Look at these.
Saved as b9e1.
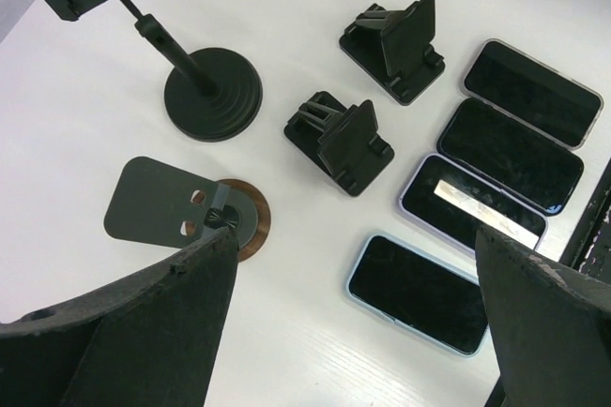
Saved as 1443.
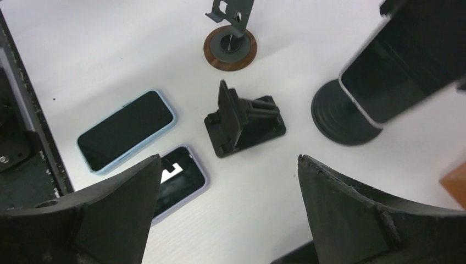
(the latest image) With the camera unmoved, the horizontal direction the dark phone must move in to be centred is right.
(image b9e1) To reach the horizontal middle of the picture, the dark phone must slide left.
